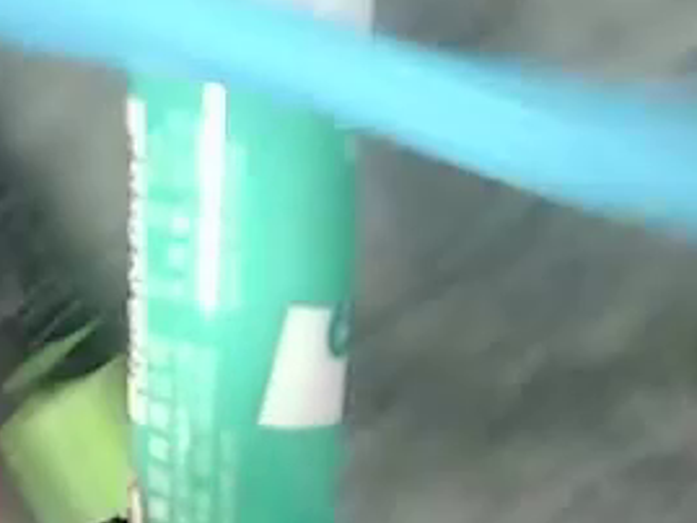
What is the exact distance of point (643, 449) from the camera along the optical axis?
15.8 centimetres

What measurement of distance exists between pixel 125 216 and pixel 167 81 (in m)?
0.046

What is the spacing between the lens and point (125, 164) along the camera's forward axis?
14.3 cm

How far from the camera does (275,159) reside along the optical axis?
103 millimetres

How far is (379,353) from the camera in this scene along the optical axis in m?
0.152

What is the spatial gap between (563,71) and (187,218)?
0.059 m

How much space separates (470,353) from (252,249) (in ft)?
0.182

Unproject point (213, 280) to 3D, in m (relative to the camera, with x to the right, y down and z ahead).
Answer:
(-0.012, 0.002, 0.105)

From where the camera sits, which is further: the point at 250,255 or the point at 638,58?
the point at 638,58

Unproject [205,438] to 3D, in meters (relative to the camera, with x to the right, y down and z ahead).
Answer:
(-0.014, 0.017, 0.109)

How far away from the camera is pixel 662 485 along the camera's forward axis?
160 millimetres

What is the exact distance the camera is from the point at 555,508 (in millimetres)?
160

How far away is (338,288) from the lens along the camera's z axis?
0.111 meters

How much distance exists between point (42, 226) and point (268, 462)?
0.166 feet

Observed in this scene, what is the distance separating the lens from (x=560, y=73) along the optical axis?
14.3 cm

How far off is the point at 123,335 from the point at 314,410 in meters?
0.045

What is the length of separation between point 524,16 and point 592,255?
0.031m

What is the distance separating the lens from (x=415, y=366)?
0.502 ft

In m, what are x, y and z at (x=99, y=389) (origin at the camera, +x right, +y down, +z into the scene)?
(-0.031, 0.016, 0.143)
